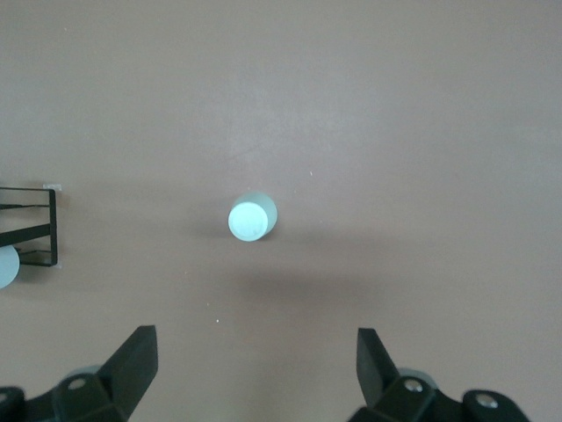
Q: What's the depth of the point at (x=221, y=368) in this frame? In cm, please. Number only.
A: 60.3
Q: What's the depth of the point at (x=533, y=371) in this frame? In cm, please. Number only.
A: 58.8
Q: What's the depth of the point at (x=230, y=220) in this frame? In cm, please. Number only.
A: 48.6
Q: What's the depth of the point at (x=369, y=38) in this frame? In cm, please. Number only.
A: 52.5
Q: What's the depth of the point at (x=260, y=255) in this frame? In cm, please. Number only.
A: 57.5
